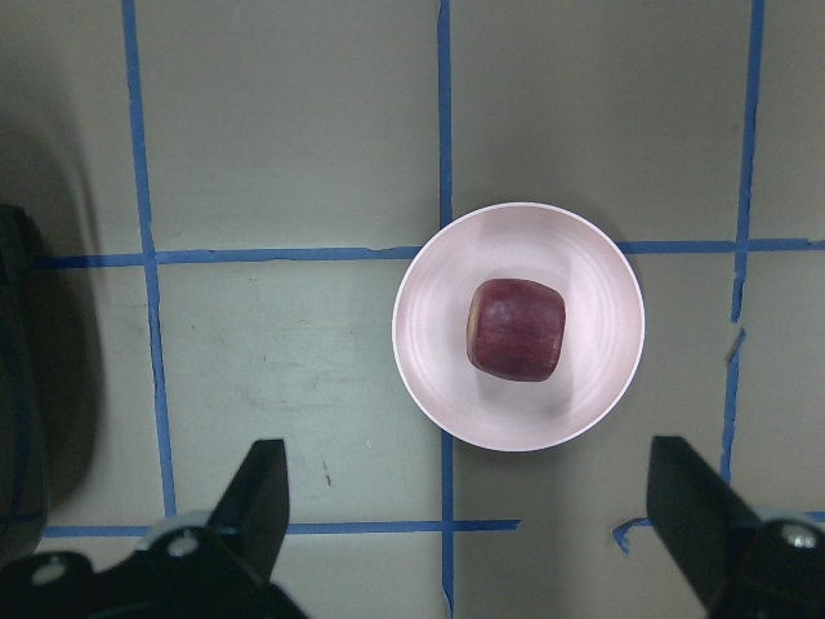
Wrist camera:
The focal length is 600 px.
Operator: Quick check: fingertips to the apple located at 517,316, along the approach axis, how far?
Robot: Approximately 25.8 cm.
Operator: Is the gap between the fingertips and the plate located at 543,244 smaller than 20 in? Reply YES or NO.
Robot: YES.
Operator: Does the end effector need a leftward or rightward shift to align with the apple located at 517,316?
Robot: Going by the photo, right.
